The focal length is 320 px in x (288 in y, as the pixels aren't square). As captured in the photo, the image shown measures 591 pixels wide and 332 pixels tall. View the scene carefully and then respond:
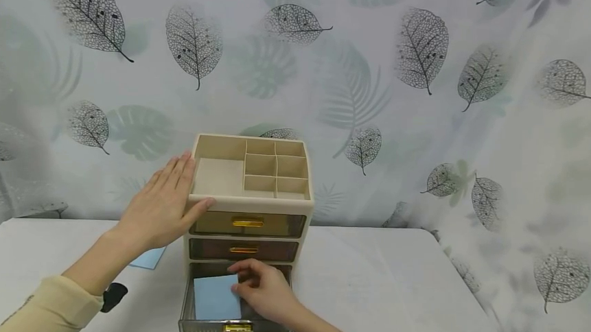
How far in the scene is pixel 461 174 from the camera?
772mm

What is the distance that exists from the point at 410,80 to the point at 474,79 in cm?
15.2

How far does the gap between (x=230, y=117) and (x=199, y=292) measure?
376 millimetres

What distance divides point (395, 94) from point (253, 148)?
0.319 m

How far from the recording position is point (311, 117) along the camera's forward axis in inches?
26.62

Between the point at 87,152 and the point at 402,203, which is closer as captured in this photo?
the point at 87,152

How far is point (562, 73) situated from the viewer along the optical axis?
51.2cm

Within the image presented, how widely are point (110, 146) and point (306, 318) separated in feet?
1.768

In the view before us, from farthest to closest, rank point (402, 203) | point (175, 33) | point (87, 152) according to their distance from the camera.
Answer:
point (402, 203)
point (87, 152)
point (175, 33)

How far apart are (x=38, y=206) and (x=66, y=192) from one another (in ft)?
0.219

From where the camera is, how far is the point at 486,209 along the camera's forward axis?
675 millimetres

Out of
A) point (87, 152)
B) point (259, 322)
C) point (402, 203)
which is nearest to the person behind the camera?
point (259, 322)

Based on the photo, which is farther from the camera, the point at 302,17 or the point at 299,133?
the point at 299,133

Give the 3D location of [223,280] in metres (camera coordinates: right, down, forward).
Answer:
(-0.140, 0.246, 0.629)

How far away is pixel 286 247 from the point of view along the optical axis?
1.912ft

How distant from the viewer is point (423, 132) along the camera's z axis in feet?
2.440

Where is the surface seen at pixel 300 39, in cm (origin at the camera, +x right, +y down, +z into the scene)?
(0.8, -25.1, 57.0)

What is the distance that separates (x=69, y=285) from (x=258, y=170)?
312 mm

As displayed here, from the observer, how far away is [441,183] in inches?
31.88

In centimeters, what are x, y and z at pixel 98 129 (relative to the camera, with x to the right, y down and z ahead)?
(-40.4, -8.4, 64.3)

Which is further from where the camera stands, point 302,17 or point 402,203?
point 402,203

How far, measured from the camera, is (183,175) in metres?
0.492

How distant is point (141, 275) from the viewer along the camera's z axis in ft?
2.039
